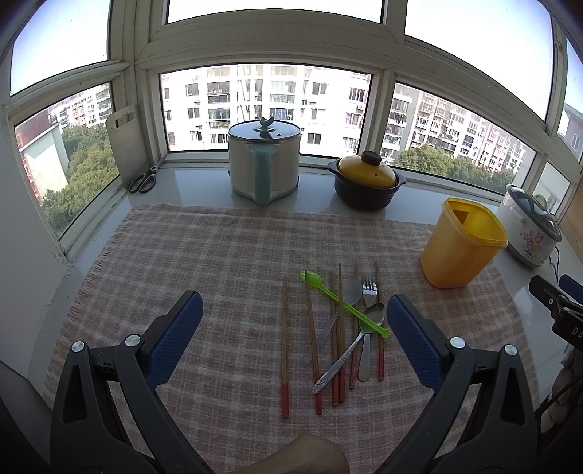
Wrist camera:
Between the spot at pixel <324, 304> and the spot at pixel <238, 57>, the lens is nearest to the spot at pixel <324, 304>.
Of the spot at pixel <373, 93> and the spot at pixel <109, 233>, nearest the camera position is the spot at pixel <109, 233>.
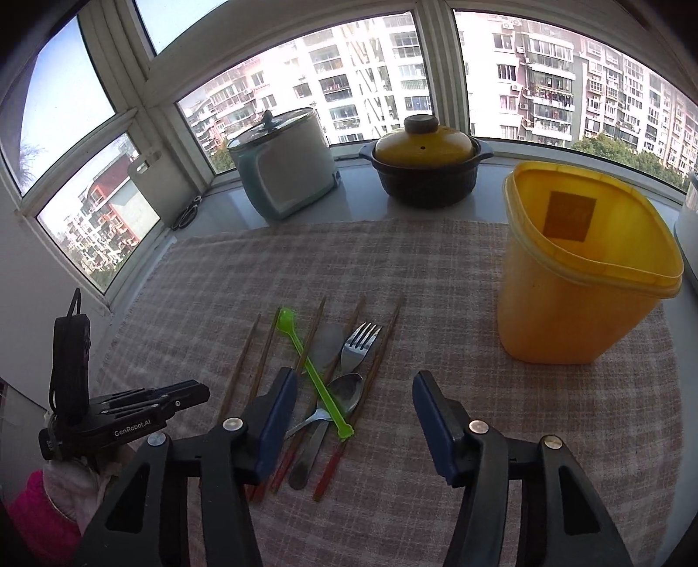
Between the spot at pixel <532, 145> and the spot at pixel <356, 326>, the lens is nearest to the spot at pixel <356, 326>.
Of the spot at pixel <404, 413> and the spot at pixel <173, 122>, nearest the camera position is the spot at pixel <404, 413>.
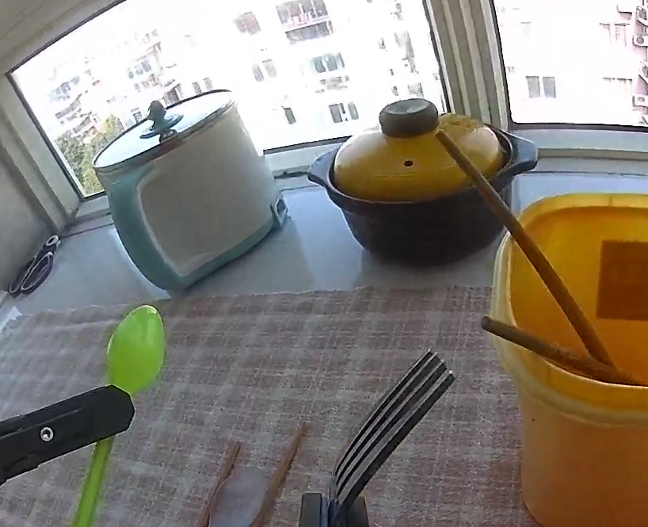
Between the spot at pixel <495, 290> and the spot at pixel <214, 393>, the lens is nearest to the spot at pixel <495, 290>.
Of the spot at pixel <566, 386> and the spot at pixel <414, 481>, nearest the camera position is the spot at pixel <566, 386>.
